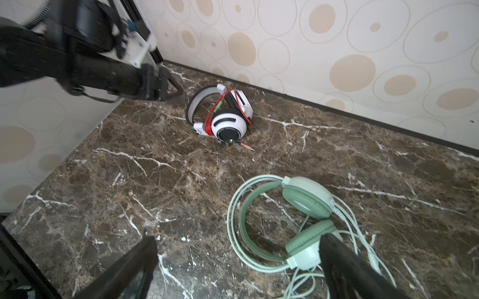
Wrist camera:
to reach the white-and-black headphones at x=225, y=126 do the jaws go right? nope
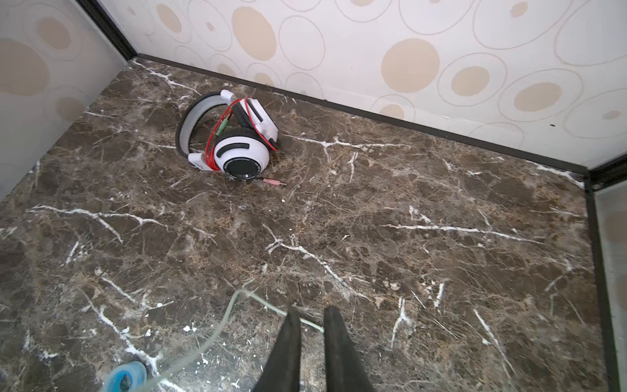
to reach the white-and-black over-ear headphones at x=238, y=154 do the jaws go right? nope
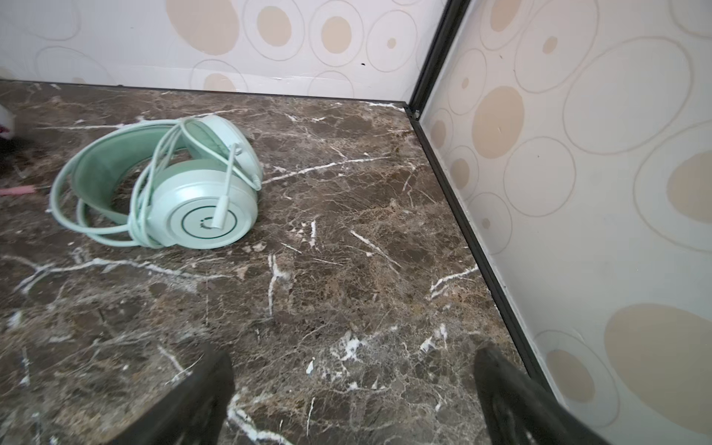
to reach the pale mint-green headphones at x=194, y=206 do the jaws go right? nope
